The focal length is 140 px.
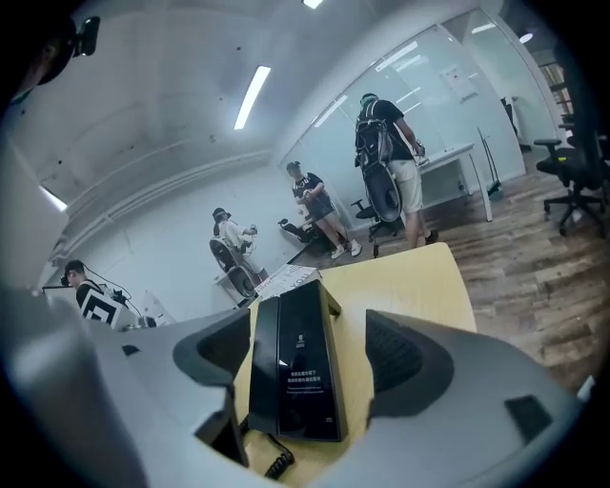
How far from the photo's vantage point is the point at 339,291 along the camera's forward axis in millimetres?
312

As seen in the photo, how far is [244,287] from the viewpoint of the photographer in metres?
1.974

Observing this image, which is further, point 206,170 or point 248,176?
point 248,176

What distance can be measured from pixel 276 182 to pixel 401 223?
3.168 m

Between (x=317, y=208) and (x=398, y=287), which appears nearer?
(x=398, y=287)

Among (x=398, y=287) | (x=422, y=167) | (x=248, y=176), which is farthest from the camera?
(x=248, y=176)

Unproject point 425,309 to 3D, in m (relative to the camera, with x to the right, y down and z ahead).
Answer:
(0.169, 0.094, 0.156)

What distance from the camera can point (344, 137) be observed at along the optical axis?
7.266ft

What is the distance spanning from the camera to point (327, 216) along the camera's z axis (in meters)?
2.187

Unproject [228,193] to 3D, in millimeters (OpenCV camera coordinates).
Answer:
(-1771, -1131, 3005)

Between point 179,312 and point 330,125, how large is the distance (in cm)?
454.2

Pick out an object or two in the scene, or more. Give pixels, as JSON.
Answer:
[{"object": "telephone", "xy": [294, 367]}]

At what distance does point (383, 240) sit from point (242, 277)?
211.7 centimetres

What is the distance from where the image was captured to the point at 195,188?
259.6 cm

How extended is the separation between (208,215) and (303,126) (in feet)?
9.066

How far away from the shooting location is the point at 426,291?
0.585 feet

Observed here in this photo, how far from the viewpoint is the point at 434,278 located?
0.185 metres

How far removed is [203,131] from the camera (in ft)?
6.194
